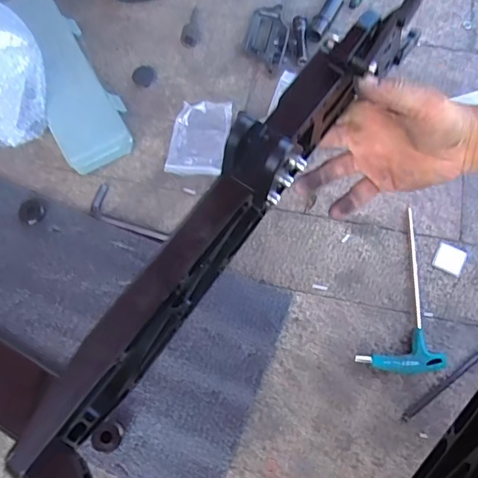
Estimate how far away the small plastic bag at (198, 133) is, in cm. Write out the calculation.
Edges: (202, 101), (202, 175)
Physical size ~ 10.0 cm
Apparent size = 175 - 101 = 74 px
Focal length ~ 470 px
Distance from the camera = focal length * physical size / apparent size = 470 * 10.0 / 74 = 63.5 cm
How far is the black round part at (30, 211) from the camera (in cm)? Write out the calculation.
Edges: (18, 211), (46, 211)
Physical size ~ 3.5 cm
Apparent size = 46 - 18 = 28 px
Distance from the camera = focal length * physical size / apparent size = 470 * 3.5 / 28 = 58.8 cm
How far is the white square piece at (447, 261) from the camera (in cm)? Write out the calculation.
Edges: (435, 252), (463, 265)
Physical size ~ 3.8 cm
Apparent size = sqrt((463 - 435)**2 + (265 - 252)**2) = 31 px
Distance from the camera = focal length * physical size / apparent size = 470 * 3.8 / 31 = 57.6 cm
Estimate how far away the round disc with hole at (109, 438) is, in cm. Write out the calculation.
Edges: (116, 421), (98, 451)
Physical size ~ 3.7 cm
Apparent size = sqrt((116 - 98)**2 + (451 - 421)**2) = 35 px
Distance from the camera = focal length * physical size / apparent size = 470 * 3.7 / 35 = 49.7 cm
